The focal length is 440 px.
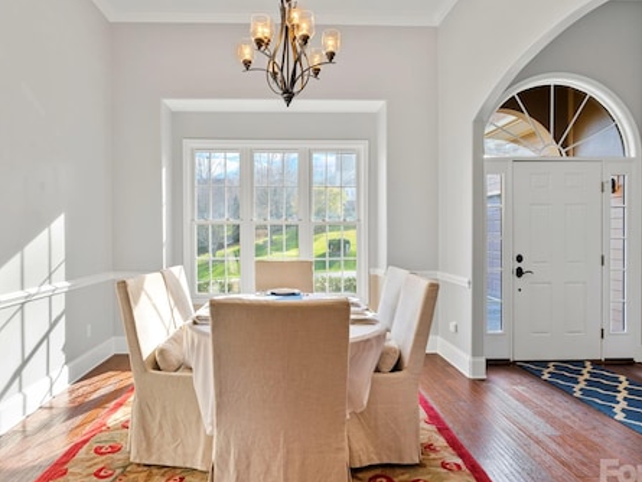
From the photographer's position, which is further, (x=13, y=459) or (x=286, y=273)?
(x=286, y=273)

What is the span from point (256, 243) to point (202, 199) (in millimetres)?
814

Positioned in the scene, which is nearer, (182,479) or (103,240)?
(182,479)

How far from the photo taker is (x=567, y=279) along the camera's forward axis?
14.9ft

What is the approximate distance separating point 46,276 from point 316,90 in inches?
121

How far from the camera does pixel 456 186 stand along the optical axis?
4369 millimetres

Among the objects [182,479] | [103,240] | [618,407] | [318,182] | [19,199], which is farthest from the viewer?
[318,182]

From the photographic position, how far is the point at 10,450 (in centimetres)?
245

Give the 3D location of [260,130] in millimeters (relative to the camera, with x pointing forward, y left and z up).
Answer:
(5058, 715, 1280)

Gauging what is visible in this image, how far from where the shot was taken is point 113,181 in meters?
4.44

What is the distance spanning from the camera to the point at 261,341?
1.62 m

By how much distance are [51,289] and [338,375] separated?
2.59 meters

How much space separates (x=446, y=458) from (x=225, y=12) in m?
4.31

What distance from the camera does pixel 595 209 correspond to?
4.56m

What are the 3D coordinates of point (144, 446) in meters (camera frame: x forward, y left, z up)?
(2.34, 0.96, -1.12)

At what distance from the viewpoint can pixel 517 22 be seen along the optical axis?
3.39m

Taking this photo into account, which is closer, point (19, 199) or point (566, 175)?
point (19, 199)

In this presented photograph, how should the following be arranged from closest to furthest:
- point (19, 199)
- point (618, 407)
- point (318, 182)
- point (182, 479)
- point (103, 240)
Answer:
point (182, 479), point (19, 199), point (618, 407), point (103, 240), point (318, 182)

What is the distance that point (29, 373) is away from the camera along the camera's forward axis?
9.76 feet

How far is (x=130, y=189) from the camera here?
448cm

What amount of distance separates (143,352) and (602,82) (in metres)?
4.82

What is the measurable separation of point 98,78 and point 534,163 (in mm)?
4341

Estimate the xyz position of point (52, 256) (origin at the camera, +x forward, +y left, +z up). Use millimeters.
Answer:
(3253, 2076, -117)
